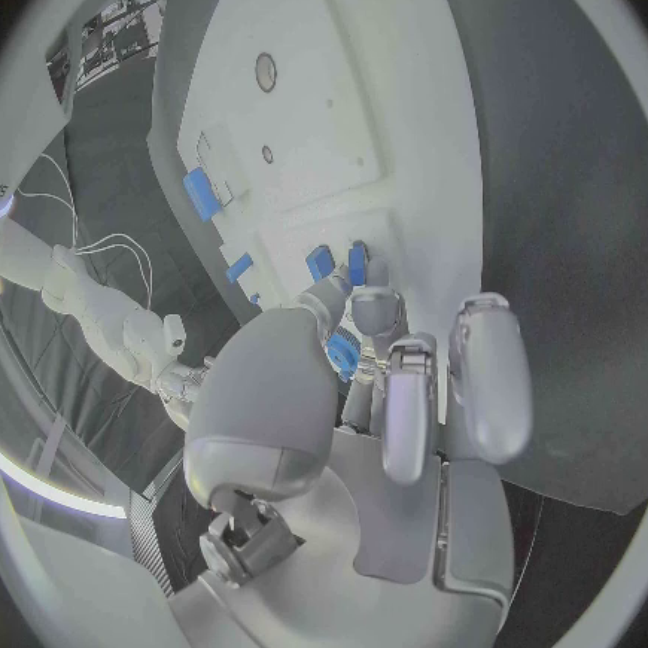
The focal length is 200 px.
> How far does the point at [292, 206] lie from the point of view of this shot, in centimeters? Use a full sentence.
The estimated depth of the point at [292, 206] from the camera is 15.3 cm.
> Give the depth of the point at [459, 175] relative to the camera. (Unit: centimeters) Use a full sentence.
The point at [459, 175] has a depth from the camera of 7.3 cm.
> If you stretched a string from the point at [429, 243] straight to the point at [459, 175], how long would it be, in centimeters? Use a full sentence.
distance from the point at [429, 243] to the point at [459, 175] is roughly 3.8 cm
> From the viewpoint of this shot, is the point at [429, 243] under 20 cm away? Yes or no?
yes
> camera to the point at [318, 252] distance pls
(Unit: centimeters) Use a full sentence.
From where the picture was taken, the point at [318, 252] is about 15.4 cm away.
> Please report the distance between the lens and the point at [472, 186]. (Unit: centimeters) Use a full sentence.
In this image, the depth of the point at [472, 186] is roughly 7.2 cm.
